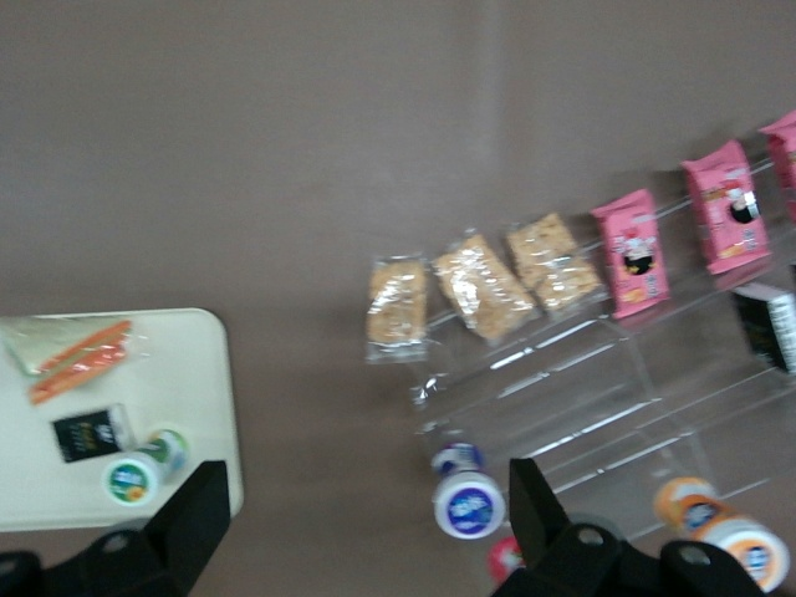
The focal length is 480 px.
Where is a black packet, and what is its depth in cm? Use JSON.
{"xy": [90, 433], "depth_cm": 55.1}
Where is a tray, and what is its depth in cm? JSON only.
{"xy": [187, 361], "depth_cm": 56.7}
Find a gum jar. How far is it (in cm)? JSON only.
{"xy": [131, 480], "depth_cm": 50.0}
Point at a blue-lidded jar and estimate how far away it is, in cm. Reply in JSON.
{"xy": [468, 504], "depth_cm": 40.7}
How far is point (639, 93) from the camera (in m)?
0.525
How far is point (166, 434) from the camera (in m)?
0.574
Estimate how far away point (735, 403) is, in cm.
56.7
